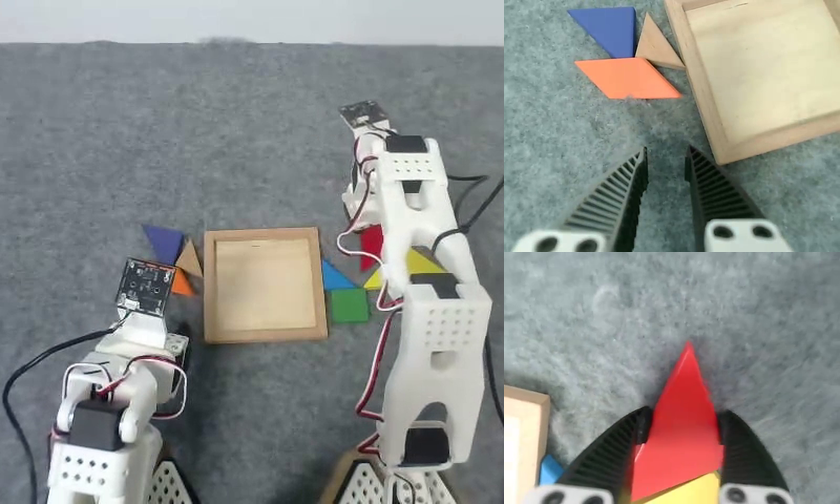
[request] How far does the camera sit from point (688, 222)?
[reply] 135 mm
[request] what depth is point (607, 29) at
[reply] 154 mm
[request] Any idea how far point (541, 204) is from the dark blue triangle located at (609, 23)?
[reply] 119 mm
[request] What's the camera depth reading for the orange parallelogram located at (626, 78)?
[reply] 145 mm
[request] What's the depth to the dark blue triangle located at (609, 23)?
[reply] 155 mm
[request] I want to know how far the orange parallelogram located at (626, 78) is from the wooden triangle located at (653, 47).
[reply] 27 mm
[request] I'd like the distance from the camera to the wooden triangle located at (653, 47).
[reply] 151 mm
